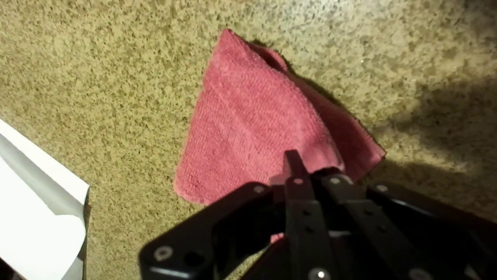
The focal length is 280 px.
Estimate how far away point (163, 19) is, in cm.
25.1
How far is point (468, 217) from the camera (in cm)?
10.3
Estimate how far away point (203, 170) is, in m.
0.26
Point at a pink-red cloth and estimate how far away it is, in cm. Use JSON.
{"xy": [263, 115], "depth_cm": 21.7}
